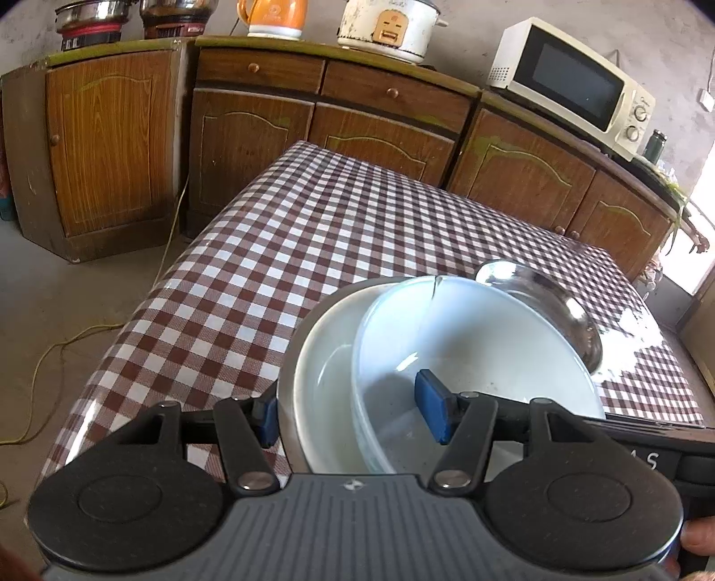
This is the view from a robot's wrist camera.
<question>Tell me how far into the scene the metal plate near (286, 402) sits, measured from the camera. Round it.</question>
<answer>As far as I can tell, the metal plate near (286, 402) is 10 centimeters from the camera.</answer>
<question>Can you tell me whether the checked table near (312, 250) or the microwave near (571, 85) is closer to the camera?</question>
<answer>The nearer to the camera, of the checked table near (312, 250) and the microwave near (571, 85), is the checked table.</answer>
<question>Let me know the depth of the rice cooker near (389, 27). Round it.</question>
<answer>From where the picture was taken, the rice cooker near (389, 27) is about 64 centimeters away.</answer>
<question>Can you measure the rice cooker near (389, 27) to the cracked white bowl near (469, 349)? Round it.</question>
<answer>Measured point to point, the rice cooker near (389, 27) and the cracked white bowl near (469, 349) are 88 centimeters apart.</answer>
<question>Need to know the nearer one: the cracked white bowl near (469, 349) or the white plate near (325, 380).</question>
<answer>Of the two, the cracked white bowl near (469, 349) and the white plate near (325, 380), the one nearest the camera is the white plate.</answer>
